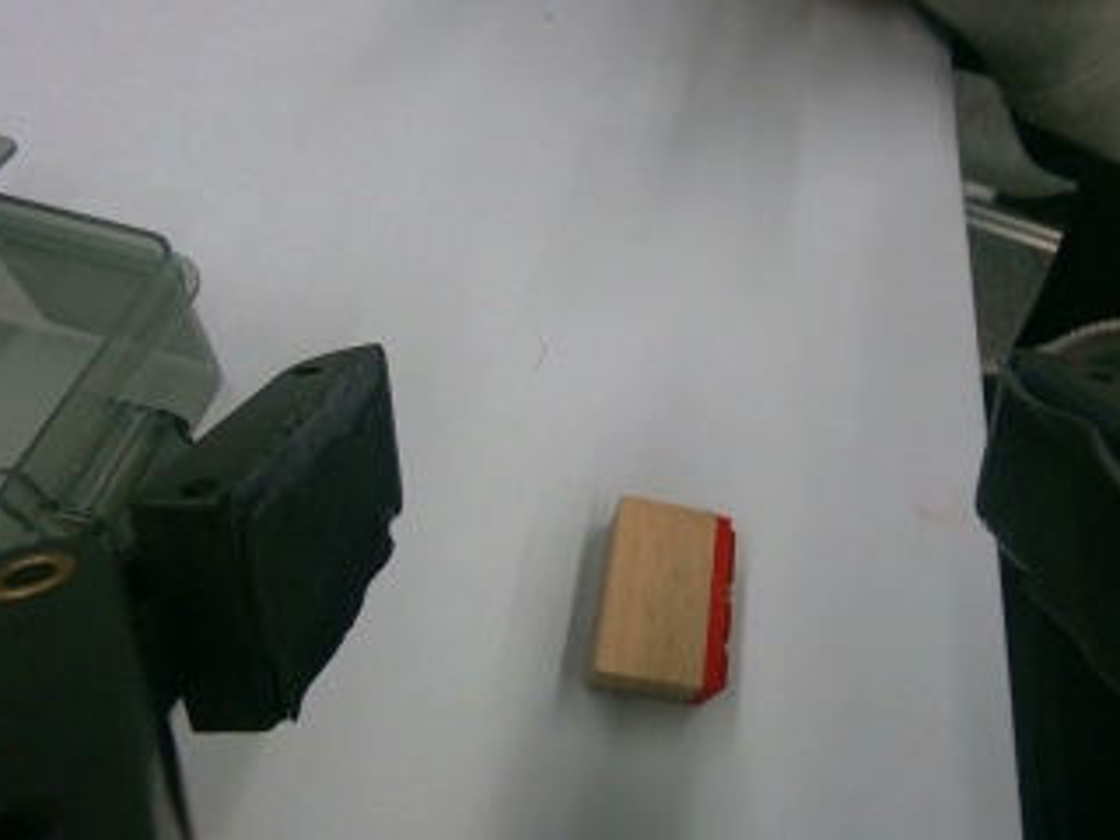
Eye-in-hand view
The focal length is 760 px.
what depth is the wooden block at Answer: ~14.5 centimetres.
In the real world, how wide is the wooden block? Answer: ~2.5 centimetres.
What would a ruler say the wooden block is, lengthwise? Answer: ~3.7 centimetres.
